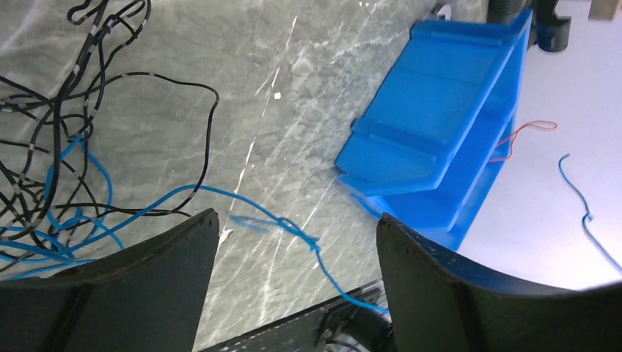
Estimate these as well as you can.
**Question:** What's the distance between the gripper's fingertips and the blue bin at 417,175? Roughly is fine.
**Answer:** The gap is 18 cm.

